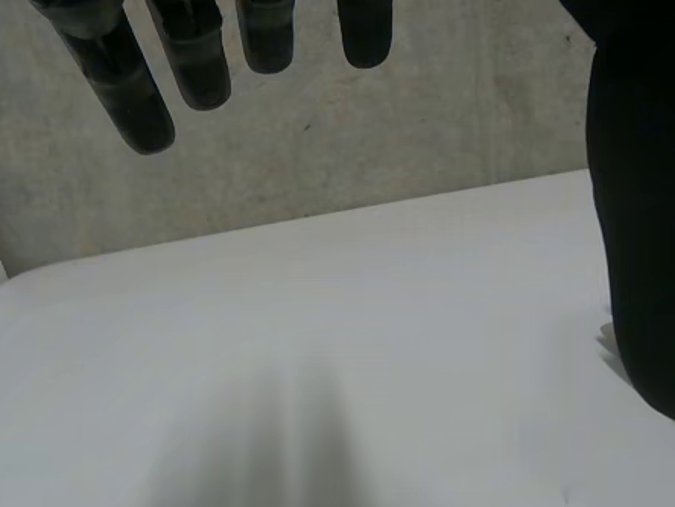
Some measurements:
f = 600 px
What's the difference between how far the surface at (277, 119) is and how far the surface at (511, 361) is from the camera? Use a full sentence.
The depth gap between the surface at (511, 361) and the farther surface at (277, 119) is 35.7 cm.
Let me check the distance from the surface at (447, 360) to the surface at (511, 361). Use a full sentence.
In the real scene, the surface at (447, 360) and the surface at (511, 361) are separated by 3.6 cm, point to point.
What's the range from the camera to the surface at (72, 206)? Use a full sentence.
The depth of the surface at (72, 206) is 68.7 cm.
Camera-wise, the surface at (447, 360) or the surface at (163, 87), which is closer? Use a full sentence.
Of the two, the surface at (447, 360) and the surface at (163, 87), the one nearest the camera is the surface at (447, 360).
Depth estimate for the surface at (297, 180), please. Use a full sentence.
The depth of the surface at (297, 180) is 69.9 cm.
